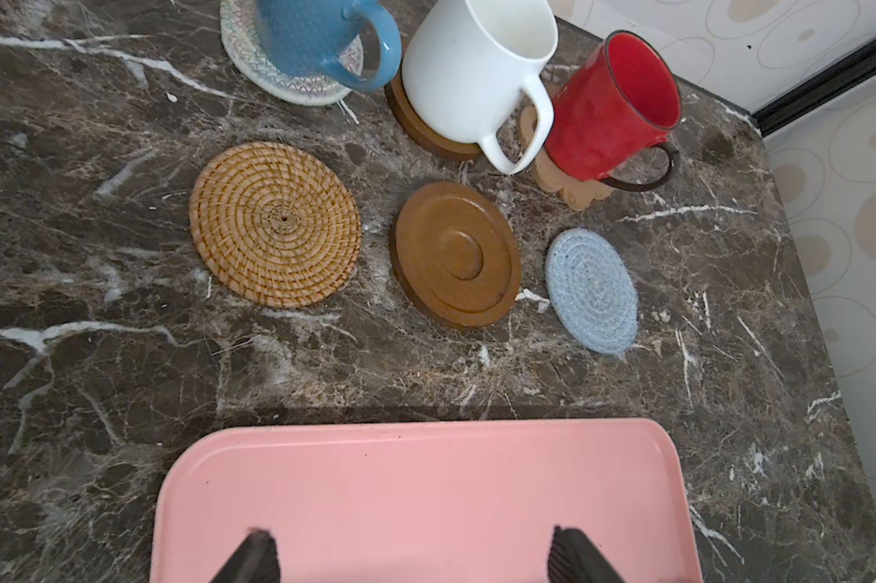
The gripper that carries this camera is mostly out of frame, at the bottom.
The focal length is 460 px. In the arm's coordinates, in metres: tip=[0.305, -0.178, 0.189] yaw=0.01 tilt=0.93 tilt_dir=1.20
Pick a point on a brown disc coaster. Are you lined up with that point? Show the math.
Brown disc coaster: at (412, 122)
Where the gripper would land if it went straight down: (254, 519)
Error right in the picture ≈ 0.084 m
Error up in the picture ≈ 0.262 m
Picture right, in the arm's axes = (cos(yaw), sin(yaw)) = (cos(0.01), sin(0.01)) = (1.000, 0.010)
Picture up, in the arm's axes = (-sin(yaw), cos(yaw)) = (-0.010, 1.000)
Move = error right × picture right + error up × picture up = 0.084 × (1.000, 0.010) + 0.262 × (-0.010, 1.000) = (0.081, 0.263) m
New position = tip + move = (0.305, -0.178) + (0.081, 0.263) = (0.386, 0.085) m
Distance to move = √(0.081² + 0.263²) = 0.275 m
Lined up (within 0.02 m)? 0.275 ≥ 0.02, so no
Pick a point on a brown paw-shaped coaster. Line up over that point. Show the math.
Brown paw-shaped coaster: at (568, 186)
Where the gripper would land if it went straight down: (254, 519)
Error right in the picture ≈ 0.249 m
Error up in the picture ≈ 0.259 m
Picture right, in the arm's axes = (cos(yaw), sin(yaw)) = (cos(0.01), sin(0.01)) = (1.000, 0.010)
Picture up, in the arm's axes = (-sin(yaw), cos(yaw)) = (-0.010, 1.000)
Move = error right × picture right + error up × picture up = 0.249 × (1.000, 0.010) + 0.259 × (-0.010, 1.000) = (0.246, 0.261) m
New position = tip + move = (0.305, -0.178) + (0.246, 0.261) = (0.551, 0.083) m
Distance to move = √(0.246² + 0.261²) = 0.359 m
Lined up before moving (within 0.02 m)? 0.359 ≥ 0.02, so no
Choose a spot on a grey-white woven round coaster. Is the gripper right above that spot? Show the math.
Grey-white woven round coaster: at (237, 39)
Where the gripper would land if it went straight down: (254, 519)
Error right in the picture ≈ -0.047 m
Error up in the picture ≈ 0.282 m
Picture right, in the arm's axes = (cos(yaw), sin(yaw)) = (cos(0.01), sin(0.01)) = (1.000, 0.010)
Picture up, in the arm's axes = (-sin(yaw), cos(yaw)) = (-0.010, 1.000)
Move = error right × picture right + error up × picture up = -0.047 × (1.000, 0.010) + 0.282 × (-0.010, 1.000) = (-0.050, 0.282) m
New position = tip + move = (0.305, -0.178) + (-0.050, 0.282) = (0.255, 0.104) m
Distance to move = √((-0.050)² + 0.282²) = 0.286 m
Lined up (within 0.02 m)? 0.286 ≥ 0.02, so no
